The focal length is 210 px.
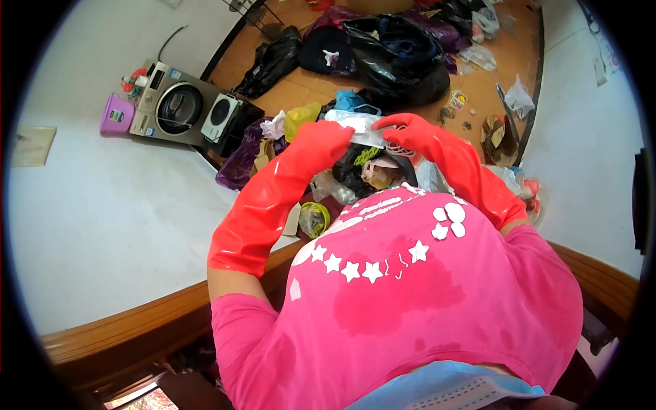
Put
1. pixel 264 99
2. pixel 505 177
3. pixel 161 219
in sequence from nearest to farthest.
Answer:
1. pixel 505 177
2. pixel 161 219
3. pixel 264 99

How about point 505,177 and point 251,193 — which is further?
point 505,177

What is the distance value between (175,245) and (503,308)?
0.990 meters

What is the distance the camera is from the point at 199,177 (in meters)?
1.399

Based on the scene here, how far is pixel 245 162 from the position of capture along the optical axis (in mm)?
1733

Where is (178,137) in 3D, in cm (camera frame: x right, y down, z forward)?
(-141.5, -60.2, 153.1)

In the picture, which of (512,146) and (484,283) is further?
(512,146)

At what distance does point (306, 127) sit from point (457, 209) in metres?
0.293

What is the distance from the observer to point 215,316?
237mm

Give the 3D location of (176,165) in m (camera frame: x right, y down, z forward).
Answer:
(-1.232, -0.287, 1.359)

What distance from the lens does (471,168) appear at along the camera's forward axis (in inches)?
12.66

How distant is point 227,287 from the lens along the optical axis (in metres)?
0.275

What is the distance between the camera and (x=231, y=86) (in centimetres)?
171.1

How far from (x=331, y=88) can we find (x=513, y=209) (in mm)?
1538

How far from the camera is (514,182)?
0.630 metres

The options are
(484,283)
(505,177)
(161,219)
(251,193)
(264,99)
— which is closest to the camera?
(484,283)

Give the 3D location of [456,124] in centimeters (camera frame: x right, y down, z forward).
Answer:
(87.7, -53.1, 118.2)

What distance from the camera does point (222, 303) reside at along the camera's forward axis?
0.247 meters

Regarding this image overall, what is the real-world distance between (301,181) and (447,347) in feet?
1.083

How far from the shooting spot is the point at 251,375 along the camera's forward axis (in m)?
0.156

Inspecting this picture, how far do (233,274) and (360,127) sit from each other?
36.8 centimetres

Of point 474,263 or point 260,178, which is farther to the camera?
point 260,178

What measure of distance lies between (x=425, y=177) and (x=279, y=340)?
1305 millimetres
